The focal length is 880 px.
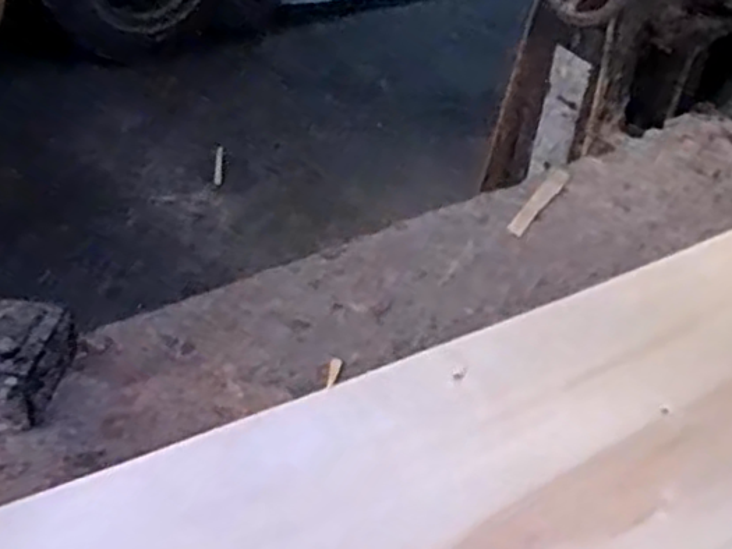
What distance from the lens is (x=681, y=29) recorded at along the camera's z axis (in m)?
1.245

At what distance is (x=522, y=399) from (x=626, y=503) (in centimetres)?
12.8

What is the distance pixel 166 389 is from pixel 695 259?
553 mm

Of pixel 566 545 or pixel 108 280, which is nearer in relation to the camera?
pixel 566 545

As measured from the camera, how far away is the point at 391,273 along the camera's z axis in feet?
3.185

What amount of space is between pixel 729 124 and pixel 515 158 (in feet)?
1.168

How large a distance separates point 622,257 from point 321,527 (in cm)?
54.1

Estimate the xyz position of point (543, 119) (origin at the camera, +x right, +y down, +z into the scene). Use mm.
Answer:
(273, -239, 1357)

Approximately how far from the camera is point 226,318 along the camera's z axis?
90.6 cm

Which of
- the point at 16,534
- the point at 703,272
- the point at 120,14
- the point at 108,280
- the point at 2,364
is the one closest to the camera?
the point at 16,534

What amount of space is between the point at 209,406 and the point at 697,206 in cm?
64.8

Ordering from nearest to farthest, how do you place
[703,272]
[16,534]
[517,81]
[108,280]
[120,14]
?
1. [16,534]
2. [703,272]
3. [517,81]
4. [108,280]
5. [120,14]

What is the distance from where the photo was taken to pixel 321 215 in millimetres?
2368

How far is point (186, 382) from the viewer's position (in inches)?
33.62

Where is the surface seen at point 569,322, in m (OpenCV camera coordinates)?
(0.193, 0.046, 0.834)

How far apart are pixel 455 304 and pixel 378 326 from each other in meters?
0.091

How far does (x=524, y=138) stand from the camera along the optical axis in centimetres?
146.5

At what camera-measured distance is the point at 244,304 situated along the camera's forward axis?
930mm

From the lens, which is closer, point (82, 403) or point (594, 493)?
point (594, 493)

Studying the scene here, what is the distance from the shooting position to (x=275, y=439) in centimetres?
69.7

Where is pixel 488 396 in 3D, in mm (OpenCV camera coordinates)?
(105, 104, 753)

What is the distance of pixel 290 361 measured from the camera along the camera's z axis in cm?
87.8

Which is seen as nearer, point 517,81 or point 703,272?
point 703,272
